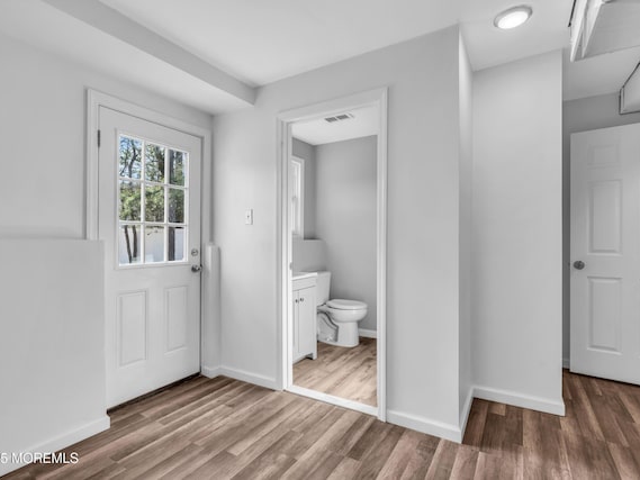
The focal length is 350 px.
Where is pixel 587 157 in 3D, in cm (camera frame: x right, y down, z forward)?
(218, -67, 281)

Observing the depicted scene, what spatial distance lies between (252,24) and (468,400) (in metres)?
2.67

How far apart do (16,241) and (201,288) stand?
4.38ft

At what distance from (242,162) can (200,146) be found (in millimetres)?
400

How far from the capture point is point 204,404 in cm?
243

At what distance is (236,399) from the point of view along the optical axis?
2.50m

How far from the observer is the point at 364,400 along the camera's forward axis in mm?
2452

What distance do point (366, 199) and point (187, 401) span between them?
2.72 m

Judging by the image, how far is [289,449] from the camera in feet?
6.26

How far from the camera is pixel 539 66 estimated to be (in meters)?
2.27

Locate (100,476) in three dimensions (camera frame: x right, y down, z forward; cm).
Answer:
(-105, 113, 170)

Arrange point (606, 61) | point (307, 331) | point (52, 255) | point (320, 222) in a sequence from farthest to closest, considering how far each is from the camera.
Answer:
1. point (320, 222)
2. point (307, 331)
3. point (606, 61)
4. point (52, 255)

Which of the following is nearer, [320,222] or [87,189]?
[87,189]

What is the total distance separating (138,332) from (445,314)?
2.05m

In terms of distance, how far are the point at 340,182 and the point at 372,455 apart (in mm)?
3067

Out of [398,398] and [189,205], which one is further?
[189,205]

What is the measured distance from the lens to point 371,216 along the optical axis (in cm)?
405

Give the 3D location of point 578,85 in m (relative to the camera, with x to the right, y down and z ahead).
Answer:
(2.07, -1.23, 2.77)

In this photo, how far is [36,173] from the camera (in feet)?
6.45

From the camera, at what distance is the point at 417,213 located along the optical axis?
6.78 ft

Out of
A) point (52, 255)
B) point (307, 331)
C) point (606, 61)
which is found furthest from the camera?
point (307, 331)

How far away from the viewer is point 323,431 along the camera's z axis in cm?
208
